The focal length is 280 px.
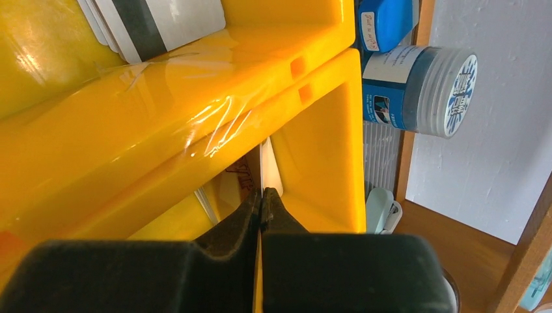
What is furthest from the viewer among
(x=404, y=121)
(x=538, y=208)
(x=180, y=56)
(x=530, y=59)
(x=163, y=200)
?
(x=530, y=59)

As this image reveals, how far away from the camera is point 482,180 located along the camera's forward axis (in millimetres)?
392

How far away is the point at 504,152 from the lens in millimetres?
357

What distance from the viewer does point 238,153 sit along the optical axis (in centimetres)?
8.5

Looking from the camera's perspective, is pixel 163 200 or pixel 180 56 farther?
pixel 180 56

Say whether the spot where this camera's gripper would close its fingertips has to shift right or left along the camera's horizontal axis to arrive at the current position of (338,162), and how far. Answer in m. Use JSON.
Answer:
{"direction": "right", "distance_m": 0.040}

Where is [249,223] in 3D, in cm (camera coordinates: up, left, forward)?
(-2.1, 0.9, 9.3)

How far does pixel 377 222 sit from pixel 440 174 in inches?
7.81

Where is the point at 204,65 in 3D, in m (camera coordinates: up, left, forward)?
(0.032, 0.025, 0.095)

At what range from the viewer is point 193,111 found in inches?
2.87

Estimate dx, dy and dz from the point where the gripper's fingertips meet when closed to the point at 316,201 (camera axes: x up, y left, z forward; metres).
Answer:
(-0.010, -0.034, 0.035)

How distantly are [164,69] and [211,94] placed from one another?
1.44 inches

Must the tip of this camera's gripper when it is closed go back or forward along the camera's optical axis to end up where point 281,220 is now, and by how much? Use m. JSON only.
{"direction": "back", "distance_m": 0.054}

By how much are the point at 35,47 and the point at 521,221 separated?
531 mm

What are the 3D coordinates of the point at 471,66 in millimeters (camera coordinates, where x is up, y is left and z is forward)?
(65, -136, 195)

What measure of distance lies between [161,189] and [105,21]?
0.270ft

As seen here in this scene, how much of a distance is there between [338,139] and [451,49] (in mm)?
122

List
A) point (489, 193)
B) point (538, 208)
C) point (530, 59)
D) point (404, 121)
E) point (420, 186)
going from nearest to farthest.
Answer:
1. point (538, 208)
2. point (404, 121)
3. point (530, 59)
4. point (489, 193)
5. point (420, 186)

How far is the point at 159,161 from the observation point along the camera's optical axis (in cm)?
7.0

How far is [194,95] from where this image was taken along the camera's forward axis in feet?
0.253

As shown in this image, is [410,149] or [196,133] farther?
[410,149]

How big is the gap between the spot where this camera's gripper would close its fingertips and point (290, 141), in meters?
0.037

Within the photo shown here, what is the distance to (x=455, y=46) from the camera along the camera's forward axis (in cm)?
33.2

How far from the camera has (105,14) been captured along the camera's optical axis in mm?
110

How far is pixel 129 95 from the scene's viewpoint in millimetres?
88

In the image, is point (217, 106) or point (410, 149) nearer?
point (217, 106)

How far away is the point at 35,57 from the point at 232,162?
0.087 meters
